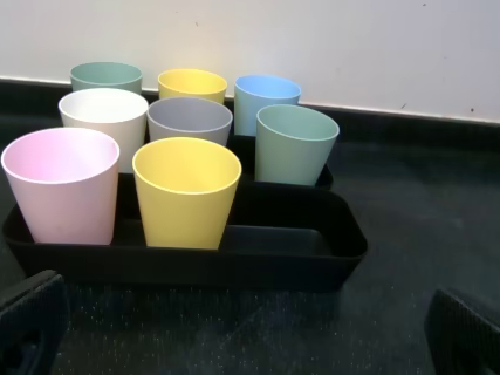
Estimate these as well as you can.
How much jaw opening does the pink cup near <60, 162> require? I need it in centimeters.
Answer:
~6.6 cm
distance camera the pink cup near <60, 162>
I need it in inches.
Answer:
~11.1 in
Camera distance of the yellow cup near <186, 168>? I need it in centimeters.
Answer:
~29.2 cm
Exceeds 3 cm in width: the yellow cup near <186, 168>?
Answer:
yes
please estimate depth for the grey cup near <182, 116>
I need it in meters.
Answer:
~0.360 m
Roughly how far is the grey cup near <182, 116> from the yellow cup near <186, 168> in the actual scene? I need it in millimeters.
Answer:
~86 mm
